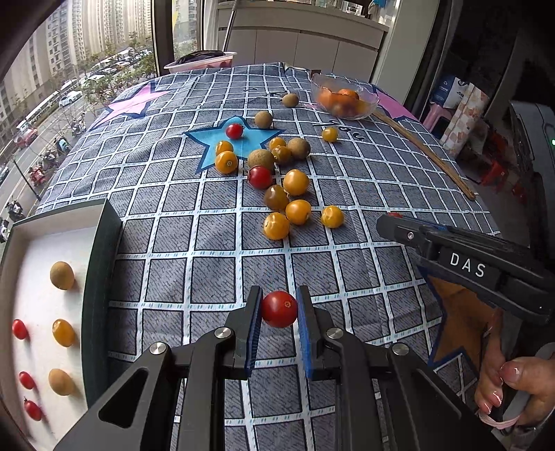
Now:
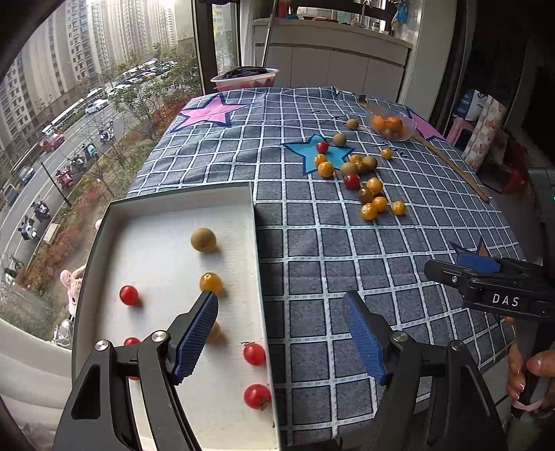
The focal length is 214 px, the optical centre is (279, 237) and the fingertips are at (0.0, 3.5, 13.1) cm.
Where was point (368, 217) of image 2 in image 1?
[274, 235]
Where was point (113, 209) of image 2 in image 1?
[15, 231]
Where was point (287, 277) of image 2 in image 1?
[140, 331]
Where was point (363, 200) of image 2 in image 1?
[271, 205]
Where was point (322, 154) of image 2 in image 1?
[227, 141]
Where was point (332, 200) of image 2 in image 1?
[224, 208]
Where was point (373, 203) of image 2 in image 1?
[285, 211]
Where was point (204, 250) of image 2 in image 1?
[62, 288]
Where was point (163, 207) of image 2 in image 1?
[47, 229]
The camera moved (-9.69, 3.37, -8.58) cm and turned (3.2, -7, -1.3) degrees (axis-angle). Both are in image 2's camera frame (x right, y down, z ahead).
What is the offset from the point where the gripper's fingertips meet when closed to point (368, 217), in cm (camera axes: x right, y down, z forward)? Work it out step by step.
Same point in image 1: (274, 235)
Lens distortion: too large to triangulate
Estimated depth ≈ 25.4 cm
Right of the camera ≈ 11.3 cm
Down from the camera ≈ -2.5 cm
Offset = (right, down, depth) - fingertips = (11.3, -2.5, 25.4) - (0.0, 3.5, 13.1) = (11.3, -6.0, 12.3) cm
Would closing now pinch that exact spot? no
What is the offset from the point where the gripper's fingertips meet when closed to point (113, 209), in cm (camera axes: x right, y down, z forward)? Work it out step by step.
Same point in image 1: (15, 231)
Lens distortion: too large to triangulate
Estimated depth ≈ 23.2 cm
Right of the camera ≈ -23.3 cm
Down from the camera ≈ -3.9 cm
Offset = (right, down, depth) - fingertips = (-23.3, -3.9, 23.2) - (0.0, 3.5, 13.1) = (-23.3, -7.4, 10.1) cm
Would closing now pinch that exact spot? no
